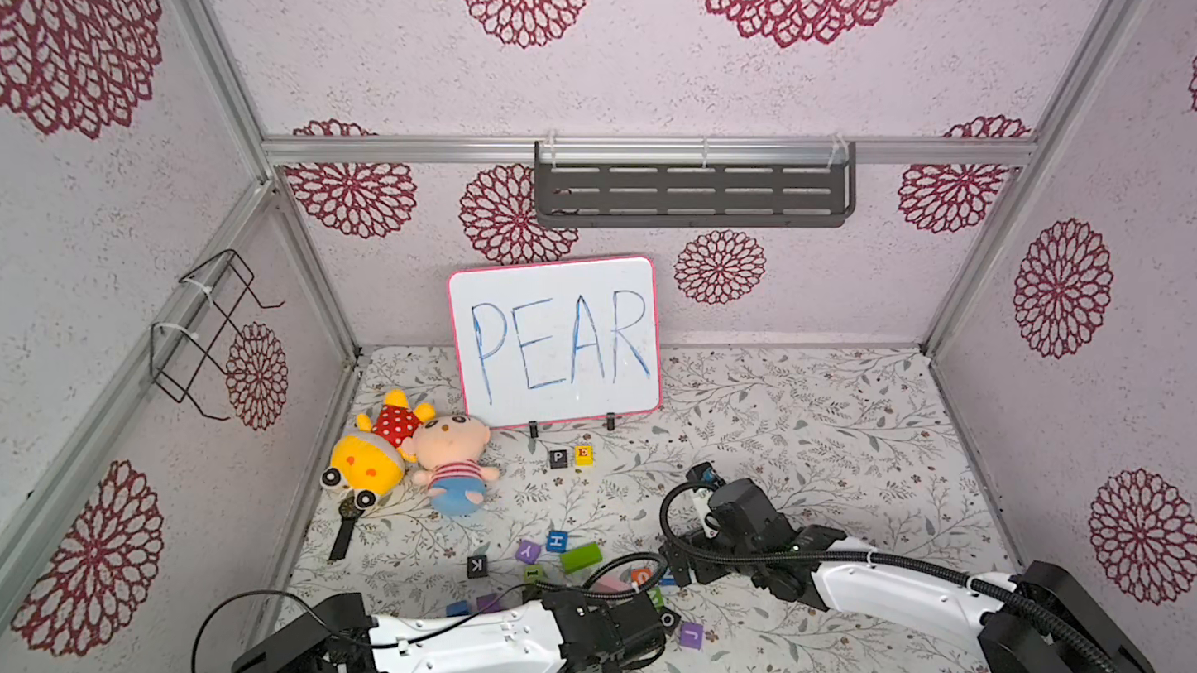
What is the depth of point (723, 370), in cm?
120.6
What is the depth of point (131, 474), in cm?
72.0
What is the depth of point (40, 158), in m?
0.607
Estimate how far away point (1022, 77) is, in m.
0.886
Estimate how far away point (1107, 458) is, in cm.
84.9
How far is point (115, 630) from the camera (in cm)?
69.4
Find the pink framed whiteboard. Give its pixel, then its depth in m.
(558, 340), 1.062 m
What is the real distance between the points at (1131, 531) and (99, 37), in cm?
136.8
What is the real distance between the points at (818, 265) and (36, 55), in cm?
109.1
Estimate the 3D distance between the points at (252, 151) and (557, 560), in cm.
76.8
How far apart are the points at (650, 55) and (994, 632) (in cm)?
80.4
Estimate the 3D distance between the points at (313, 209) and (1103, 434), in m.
1.261
